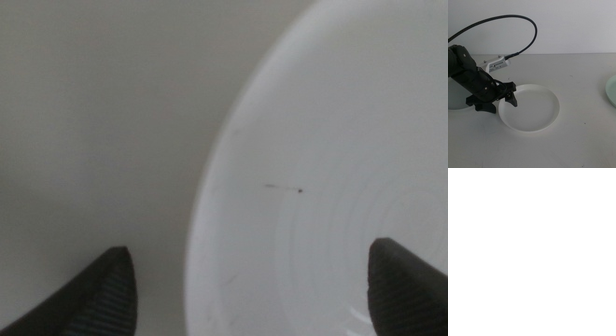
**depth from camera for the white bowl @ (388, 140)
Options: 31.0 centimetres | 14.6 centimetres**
14.6 centimetres

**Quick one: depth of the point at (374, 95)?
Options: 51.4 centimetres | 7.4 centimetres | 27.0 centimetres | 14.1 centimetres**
14.1 centimetres

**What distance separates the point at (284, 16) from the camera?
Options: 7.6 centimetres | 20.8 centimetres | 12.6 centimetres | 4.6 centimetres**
12.6 centimetres

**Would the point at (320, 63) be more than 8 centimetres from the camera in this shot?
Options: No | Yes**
Yes

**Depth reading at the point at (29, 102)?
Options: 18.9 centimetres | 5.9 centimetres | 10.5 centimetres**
10.5 centimetres

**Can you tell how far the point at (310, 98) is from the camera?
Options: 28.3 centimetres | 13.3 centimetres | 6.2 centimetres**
13.3 centimetres

